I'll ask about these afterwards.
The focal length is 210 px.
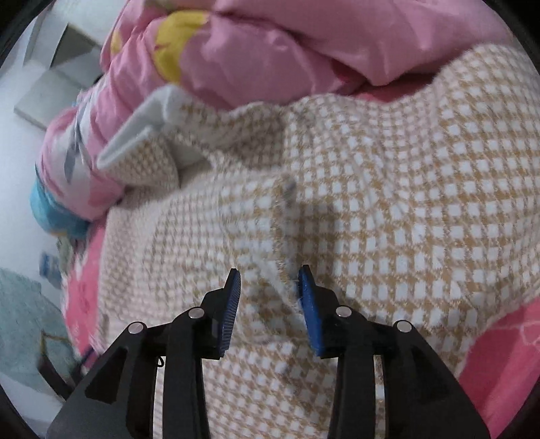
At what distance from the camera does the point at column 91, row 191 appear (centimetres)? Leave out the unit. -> 25.6
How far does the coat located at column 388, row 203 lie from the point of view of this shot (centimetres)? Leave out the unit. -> 10.9
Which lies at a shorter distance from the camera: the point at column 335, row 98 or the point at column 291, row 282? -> point at column 291, row 282
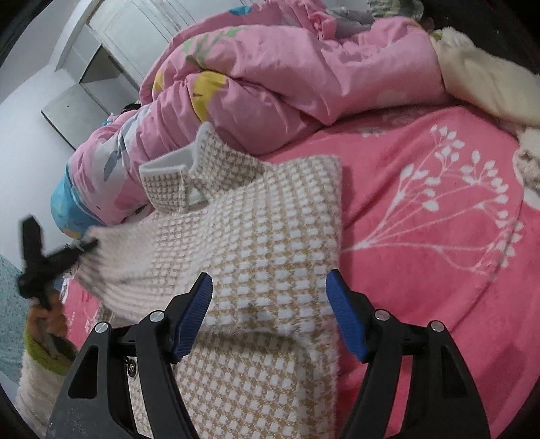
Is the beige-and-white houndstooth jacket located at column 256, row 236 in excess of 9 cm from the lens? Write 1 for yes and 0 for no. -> 1
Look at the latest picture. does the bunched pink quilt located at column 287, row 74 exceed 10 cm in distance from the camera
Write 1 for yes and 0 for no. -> 1
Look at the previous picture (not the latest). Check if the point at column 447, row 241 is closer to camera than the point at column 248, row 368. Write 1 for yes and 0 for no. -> 1
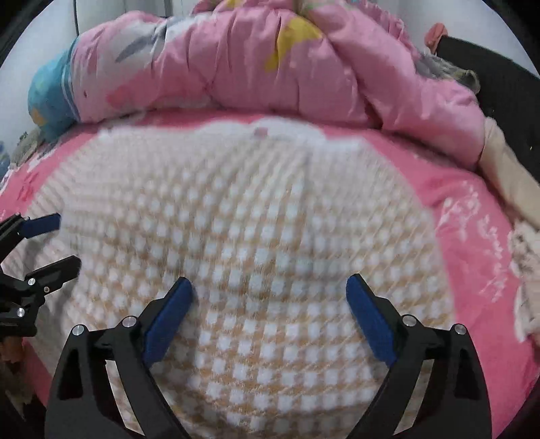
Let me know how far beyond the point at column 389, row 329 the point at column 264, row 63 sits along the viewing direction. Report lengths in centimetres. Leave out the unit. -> 18.1
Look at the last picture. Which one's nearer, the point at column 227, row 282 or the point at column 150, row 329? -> point at column 150, row 329
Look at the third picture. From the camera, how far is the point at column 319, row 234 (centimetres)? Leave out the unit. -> 12.5
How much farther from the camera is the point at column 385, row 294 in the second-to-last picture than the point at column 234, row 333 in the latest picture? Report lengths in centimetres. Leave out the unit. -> 3.9
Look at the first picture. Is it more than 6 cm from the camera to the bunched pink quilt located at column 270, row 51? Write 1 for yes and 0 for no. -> 1
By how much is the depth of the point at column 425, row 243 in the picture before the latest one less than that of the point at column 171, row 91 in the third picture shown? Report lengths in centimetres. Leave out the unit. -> 15.6
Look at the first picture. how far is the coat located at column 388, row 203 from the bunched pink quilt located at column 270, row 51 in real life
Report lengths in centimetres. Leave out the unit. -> 15.1
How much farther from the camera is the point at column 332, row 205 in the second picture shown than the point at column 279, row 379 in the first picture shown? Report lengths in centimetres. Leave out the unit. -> 7.0
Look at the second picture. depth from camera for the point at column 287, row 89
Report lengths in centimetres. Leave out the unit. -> 26.1
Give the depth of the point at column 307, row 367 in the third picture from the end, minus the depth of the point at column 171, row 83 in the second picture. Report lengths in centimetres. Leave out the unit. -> -23.2
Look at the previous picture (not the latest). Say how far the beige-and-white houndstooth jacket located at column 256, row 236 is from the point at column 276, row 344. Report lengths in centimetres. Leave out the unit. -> 9.6
